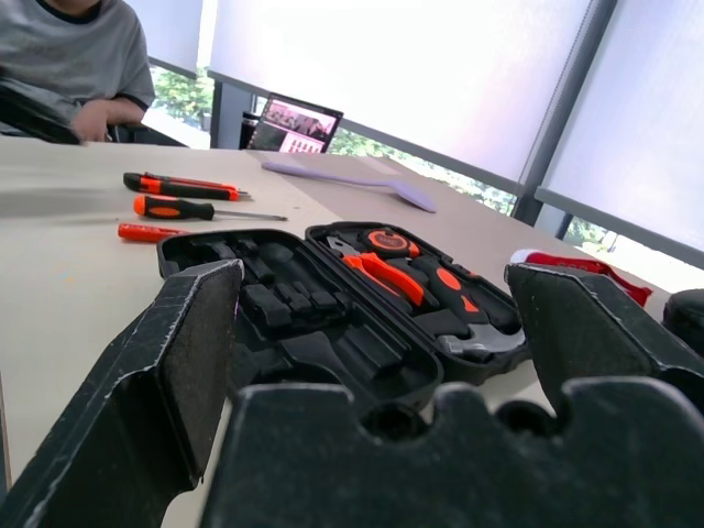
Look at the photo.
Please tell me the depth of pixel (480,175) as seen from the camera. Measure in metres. ~0.926 metres.
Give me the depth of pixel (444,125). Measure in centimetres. ~96.0 centimetres.
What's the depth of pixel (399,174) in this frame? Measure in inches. ~37.9 inches.
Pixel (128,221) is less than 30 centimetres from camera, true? No.
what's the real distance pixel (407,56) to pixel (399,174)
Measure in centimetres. ~28.7 centimetres.
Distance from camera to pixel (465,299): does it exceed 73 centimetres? No.
